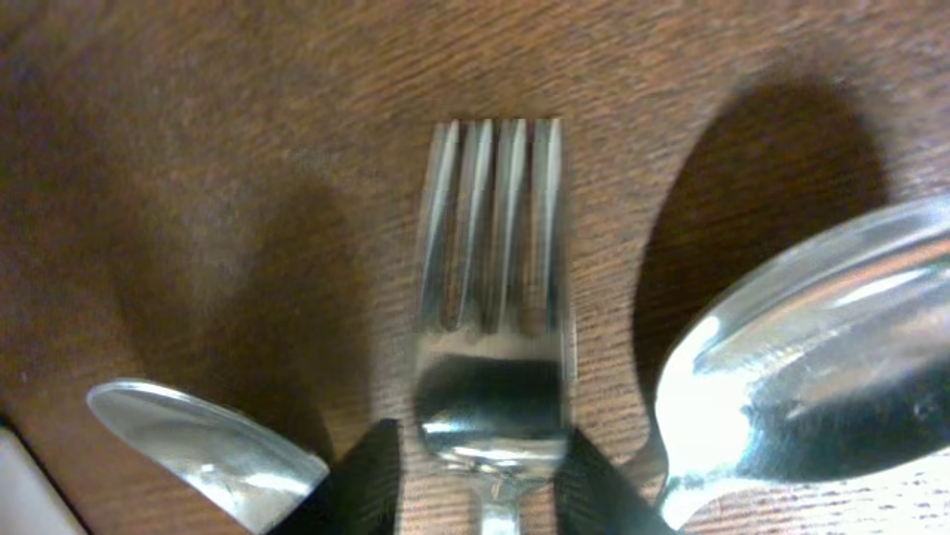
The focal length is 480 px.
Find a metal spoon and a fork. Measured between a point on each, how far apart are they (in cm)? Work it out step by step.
Metal spoon: at (803, 393), depth ≈ 7.7 cm
Fork: at (493, 378), depth ≈ 8.5 cm
Offset across the image ≈ 5.0 cm
Depth offset = 8.5 − 7.7 = 0.8 cm
Straight-line distance = √(offset across the image² + depth offset²) = √(5.0² + 0.8²) = 5.1 cm
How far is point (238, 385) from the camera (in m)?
0.110
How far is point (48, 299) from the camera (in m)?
0.113
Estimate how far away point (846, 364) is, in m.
0.074
